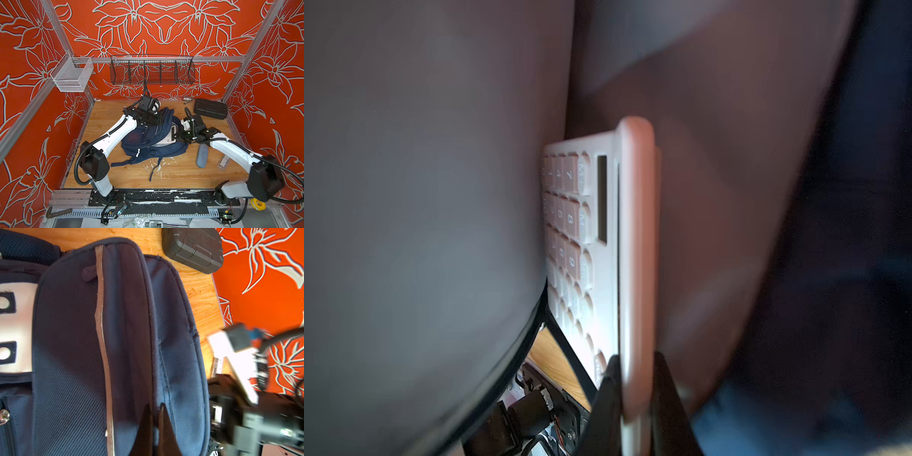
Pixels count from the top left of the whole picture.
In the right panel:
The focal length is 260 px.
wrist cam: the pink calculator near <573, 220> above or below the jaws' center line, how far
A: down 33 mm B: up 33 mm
B: up 33 mm
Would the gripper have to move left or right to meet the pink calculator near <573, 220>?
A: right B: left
B: left
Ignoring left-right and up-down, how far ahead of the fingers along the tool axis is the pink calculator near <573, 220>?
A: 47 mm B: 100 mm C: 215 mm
A: 47 mm
